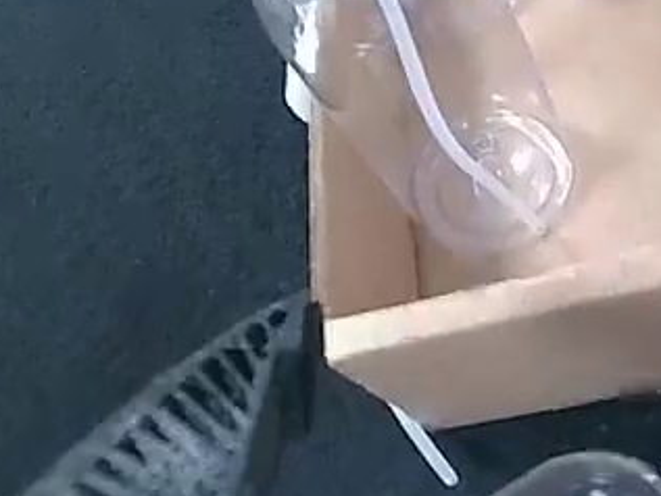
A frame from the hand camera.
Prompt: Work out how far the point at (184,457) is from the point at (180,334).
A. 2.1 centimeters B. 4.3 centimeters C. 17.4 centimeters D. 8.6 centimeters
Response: C

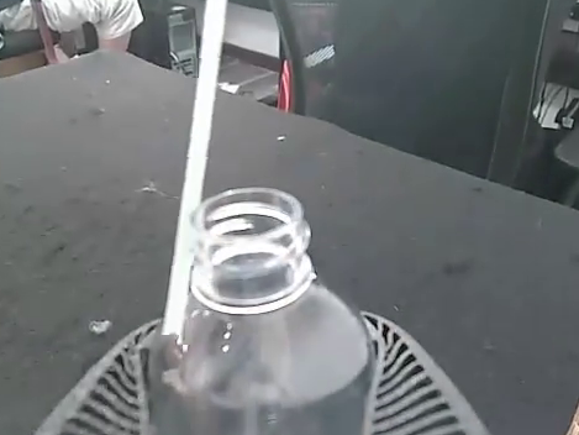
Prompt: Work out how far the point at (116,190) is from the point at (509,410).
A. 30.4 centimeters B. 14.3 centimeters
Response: A

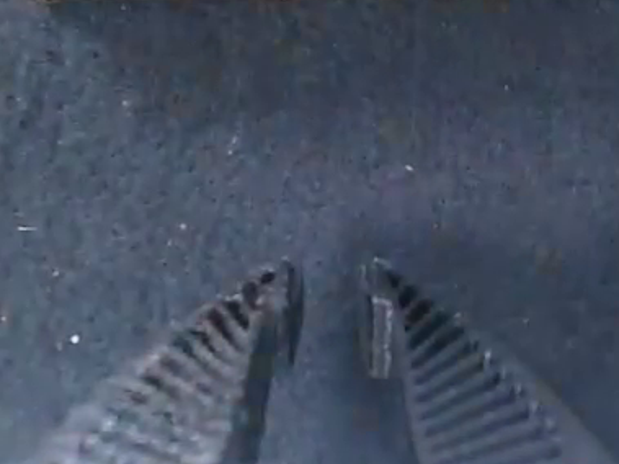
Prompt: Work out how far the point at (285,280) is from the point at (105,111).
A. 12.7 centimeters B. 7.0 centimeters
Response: B

